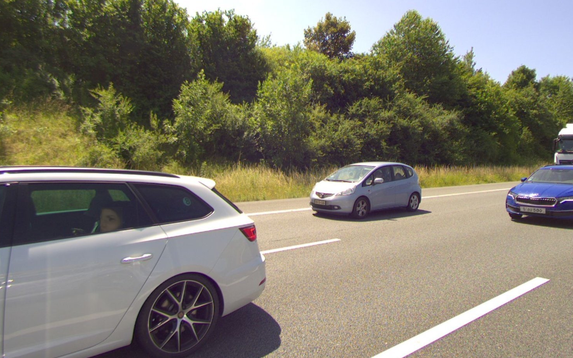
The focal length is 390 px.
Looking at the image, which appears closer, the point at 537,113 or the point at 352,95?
the point at 352,95

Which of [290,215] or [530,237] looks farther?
[290,215]

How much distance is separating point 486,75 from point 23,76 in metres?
43.6

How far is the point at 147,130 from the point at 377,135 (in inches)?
555

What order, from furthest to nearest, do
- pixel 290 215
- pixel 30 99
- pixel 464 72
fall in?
pixel 464 72
pixel 30 99
pixel 290 215

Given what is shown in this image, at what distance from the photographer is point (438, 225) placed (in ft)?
30.1

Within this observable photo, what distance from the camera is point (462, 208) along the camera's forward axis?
1235cm

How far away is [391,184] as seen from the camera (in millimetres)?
10996

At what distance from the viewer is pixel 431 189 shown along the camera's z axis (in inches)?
776

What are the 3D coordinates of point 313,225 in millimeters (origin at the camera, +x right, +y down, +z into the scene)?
(641, 1047, 9028)

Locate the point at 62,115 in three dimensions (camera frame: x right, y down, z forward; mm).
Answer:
(-10522, -2893, 18347)

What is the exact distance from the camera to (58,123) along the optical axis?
17.9 m

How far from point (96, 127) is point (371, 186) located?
14.5 meters

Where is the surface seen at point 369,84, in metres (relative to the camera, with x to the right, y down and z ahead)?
(6.30, -6.85, 28.72)

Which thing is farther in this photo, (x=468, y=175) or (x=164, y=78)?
(x=468, y=175)

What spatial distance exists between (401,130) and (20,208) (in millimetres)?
26604

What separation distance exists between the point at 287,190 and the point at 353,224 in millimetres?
7167

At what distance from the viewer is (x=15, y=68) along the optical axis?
62.2ft

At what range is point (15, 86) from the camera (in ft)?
61.1

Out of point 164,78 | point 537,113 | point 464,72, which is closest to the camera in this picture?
point 164,78

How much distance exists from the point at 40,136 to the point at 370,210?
47.2ft

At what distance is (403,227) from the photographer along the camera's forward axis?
8.67m

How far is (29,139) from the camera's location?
1643 cm
